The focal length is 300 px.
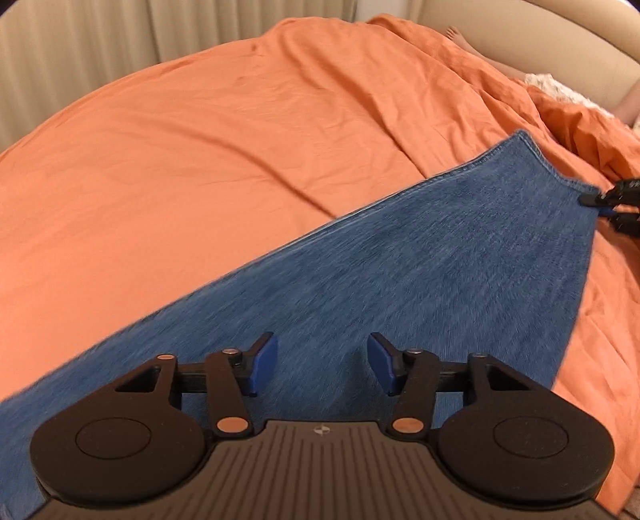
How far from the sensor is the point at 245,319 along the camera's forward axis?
0.553ft

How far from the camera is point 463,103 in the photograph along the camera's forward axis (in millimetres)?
384

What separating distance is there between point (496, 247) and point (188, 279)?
0.829ft

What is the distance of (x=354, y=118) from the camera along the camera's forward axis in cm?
34.8

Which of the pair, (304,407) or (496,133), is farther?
(496,133)

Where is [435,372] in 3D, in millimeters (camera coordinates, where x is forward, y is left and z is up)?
(86, -38, -32)

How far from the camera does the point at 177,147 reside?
307 mm

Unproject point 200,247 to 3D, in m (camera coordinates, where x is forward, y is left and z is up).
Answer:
(0.227, 0.090, 0.018)

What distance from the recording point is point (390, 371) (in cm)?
10.2

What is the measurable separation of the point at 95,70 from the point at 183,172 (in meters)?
1.158

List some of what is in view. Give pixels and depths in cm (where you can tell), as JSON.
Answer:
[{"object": "orange bed sheet", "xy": [199, 140], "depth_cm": 31.5}, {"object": "beige headboard", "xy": [520, 36]}]

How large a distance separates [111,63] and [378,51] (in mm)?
1096

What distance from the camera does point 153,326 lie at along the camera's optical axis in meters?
0.163

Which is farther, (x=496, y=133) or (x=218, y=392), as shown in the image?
(x=496, y=133)

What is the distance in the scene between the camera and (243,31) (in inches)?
41.32

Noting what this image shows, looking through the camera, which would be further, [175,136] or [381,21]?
[381,21]

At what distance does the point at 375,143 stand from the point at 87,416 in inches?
13.74

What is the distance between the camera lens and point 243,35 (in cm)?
106.5
